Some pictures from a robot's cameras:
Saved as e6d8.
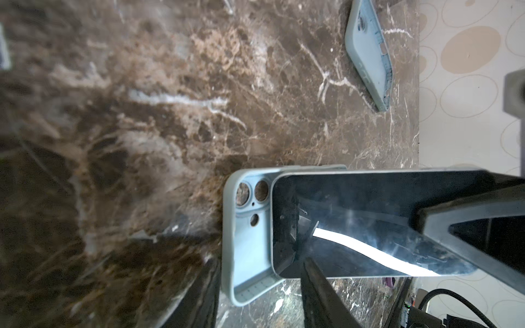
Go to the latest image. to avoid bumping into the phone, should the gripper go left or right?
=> Left
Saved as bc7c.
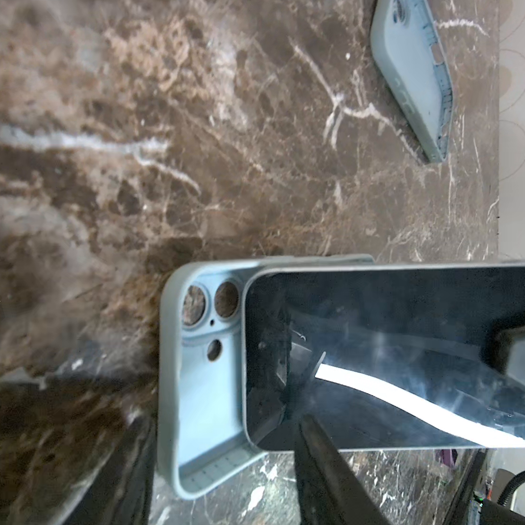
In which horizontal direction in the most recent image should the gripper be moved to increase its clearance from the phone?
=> Left
